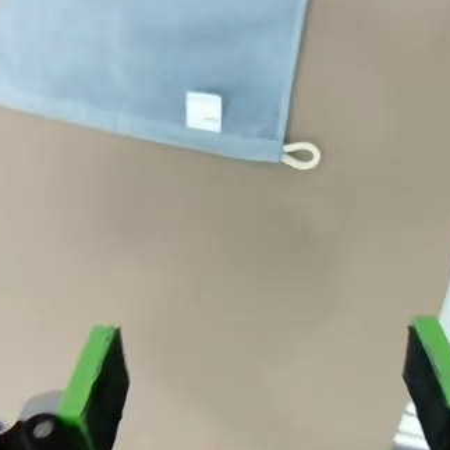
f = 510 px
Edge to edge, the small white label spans 31 millimeters.
